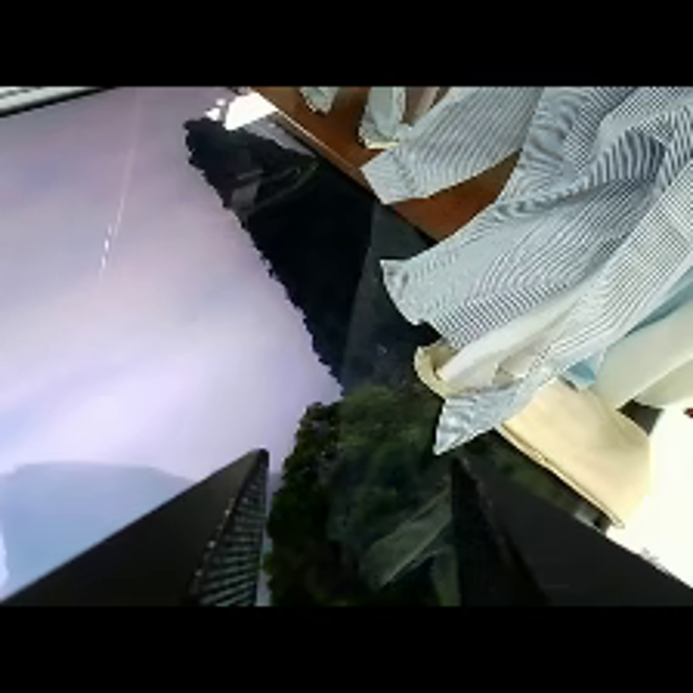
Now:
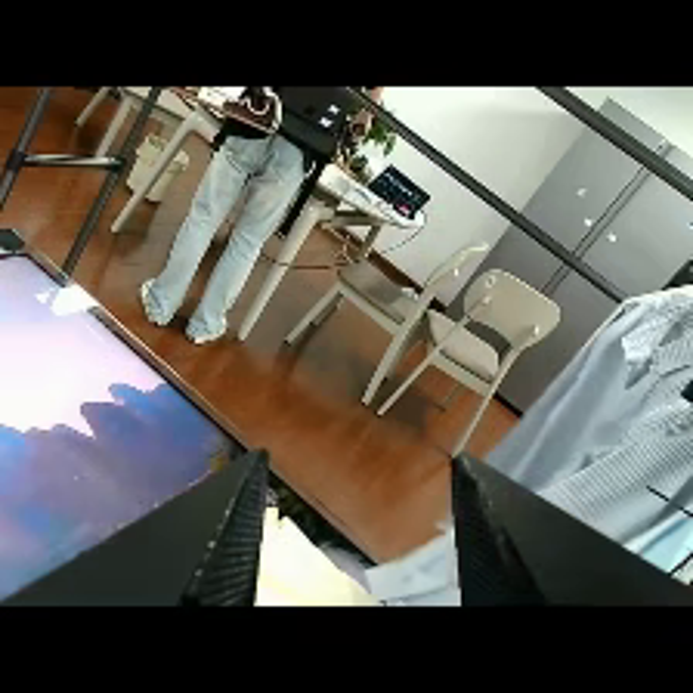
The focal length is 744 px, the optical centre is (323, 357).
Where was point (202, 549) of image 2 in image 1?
on the gripper
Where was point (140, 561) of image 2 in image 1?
on the gripper
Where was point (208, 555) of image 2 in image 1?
on the gripper
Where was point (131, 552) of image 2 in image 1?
on the gripper
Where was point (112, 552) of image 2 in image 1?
on the gripper
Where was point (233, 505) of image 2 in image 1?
on the gripper
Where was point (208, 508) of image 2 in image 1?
on the gripper
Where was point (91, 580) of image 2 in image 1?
on the gripper
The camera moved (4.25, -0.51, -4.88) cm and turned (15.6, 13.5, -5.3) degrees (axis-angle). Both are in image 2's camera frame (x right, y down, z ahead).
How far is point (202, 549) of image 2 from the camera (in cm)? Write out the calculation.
In image 1: it moves with the camera, so can't triangulate
Depth ≈ 10.8 cm
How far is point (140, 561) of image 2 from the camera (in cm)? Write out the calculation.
In image 1: it moves with the camera, so can't triangulate
Depth ≈ 10.2 cm
